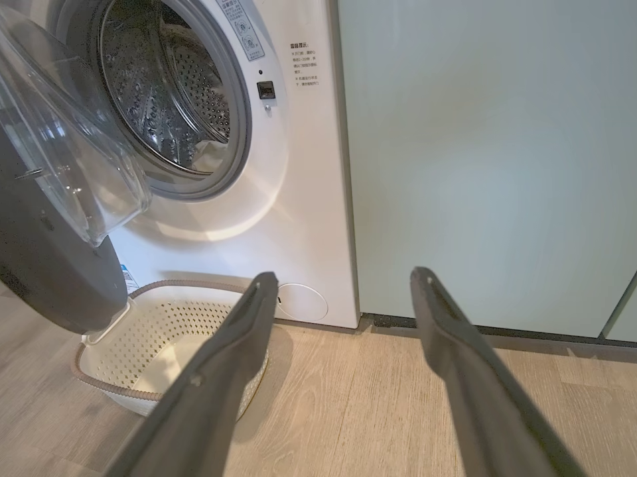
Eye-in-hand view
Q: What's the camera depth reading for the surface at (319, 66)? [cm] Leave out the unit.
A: 37.3
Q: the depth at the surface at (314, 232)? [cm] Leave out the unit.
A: 52.6
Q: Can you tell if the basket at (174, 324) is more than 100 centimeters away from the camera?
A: Nope
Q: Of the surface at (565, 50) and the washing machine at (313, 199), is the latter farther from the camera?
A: Yep
